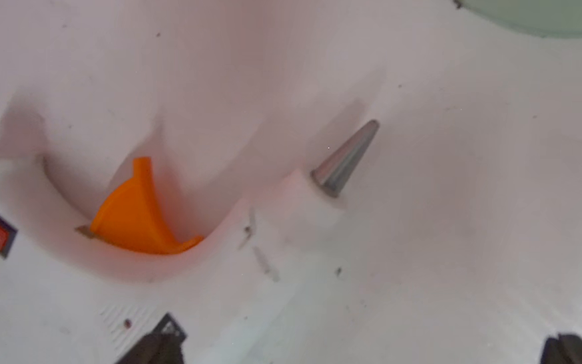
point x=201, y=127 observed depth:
0.167 m
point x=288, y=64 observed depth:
0.151 m
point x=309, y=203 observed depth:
0.130 m
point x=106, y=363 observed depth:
0.164 m
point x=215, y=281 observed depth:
0.145 m
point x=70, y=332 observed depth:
0.199 m
